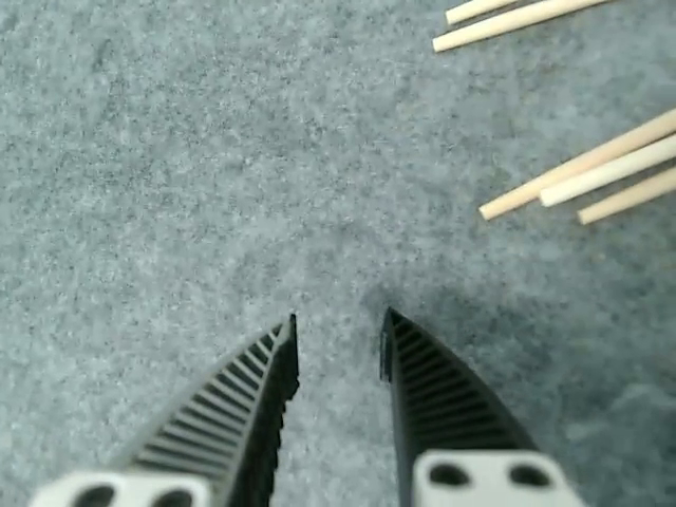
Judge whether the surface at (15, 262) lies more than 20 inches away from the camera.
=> nope
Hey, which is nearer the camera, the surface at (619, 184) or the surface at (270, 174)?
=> the surface at (619, 184)
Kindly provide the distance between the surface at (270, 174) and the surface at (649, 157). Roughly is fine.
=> 5 inches
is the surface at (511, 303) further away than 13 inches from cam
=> nope
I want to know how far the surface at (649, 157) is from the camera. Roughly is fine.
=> 5 inches
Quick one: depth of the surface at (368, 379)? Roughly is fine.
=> 6 inches
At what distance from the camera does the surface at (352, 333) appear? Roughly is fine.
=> 6 inches
